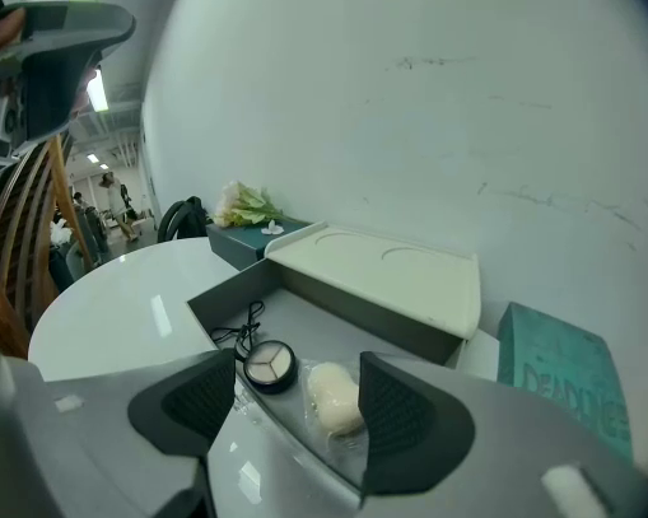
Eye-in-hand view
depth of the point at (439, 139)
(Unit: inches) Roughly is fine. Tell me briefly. The z-distance from the camera to the point at (439, 139) is 8 inches.
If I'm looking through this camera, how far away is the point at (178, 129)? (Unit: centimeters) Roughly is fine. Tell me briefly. The camera sees the point at (178, 129) at a depth of 73 centimeters.
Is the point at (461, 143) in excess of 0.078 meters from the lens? Yes.
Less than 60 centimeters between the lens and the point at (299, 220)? Yes.
